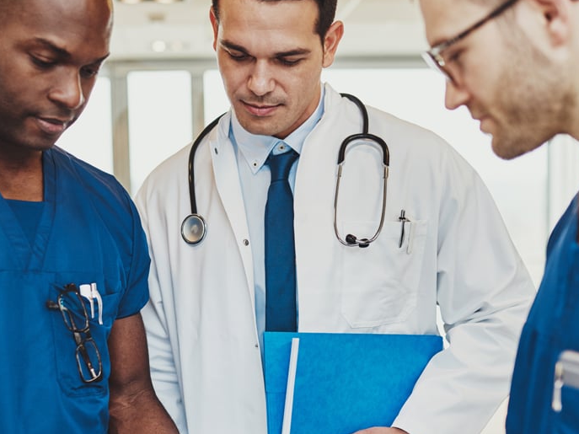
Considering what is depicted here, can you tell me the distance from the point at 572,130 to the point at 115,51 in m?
2.76

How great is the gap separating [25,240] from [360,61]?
8.49 ft

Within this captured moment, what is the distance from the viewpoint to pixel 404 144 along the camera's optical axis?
1622 mm

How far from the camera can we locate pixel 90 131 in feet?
10.9

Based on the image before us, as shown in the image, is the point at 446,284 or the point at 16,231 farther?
the point at 446,284

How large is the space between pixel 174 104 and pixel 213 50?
0.29m

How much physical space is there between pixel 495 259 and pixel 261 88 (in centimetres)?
57

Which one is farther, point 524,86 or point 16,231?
point 16,231

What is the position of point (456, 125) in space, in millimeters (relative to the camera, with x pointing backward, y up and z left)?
(-3656, 421, -761)

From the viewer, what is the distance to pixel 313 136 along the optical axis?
1596 mm

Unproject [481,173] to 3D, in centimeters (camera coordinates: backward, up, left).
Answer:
(-376, 21, -90)

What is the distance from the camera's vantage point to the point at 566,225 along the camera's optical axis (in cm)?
104

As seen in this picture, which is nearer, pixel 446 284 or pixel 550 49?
pixel 550 49

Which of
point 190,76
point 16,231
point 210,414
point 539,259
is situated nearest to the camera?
point 16,231

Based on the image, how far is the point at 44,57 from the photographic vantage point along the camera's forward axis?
1.20 metres

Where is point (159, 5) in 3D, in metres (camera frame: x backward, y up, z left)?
(-3.27, 0.88, 0.54)

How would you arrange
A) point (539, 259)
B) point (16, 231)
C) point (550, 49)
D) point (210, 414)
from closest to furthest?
point (550, 49)
point (16, 231)
point (210, 414)
point (539, 259)

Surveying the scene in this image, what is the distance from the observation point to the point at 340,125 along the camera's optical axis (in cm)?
164

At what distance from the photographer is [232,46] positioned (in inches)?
59.0

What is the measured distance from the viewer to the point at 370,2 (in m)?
3.41

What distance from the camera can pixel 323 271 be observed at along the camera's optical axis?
151 cm

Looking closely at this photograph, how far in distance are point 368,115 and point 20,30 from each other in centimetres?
76
